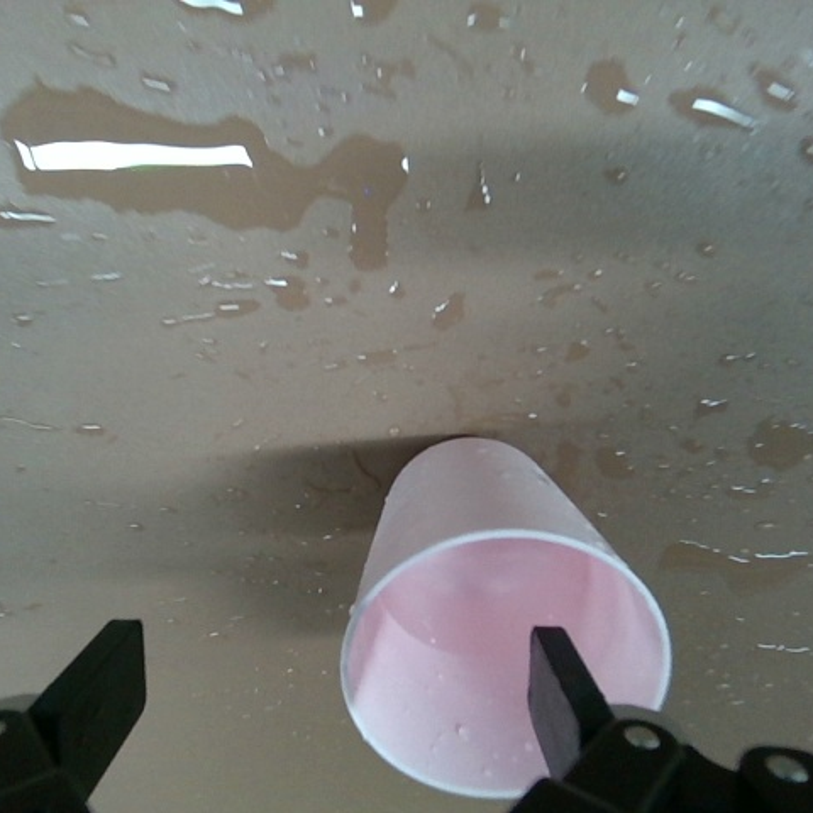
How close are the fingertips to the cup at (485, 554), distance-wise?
80 millimeters
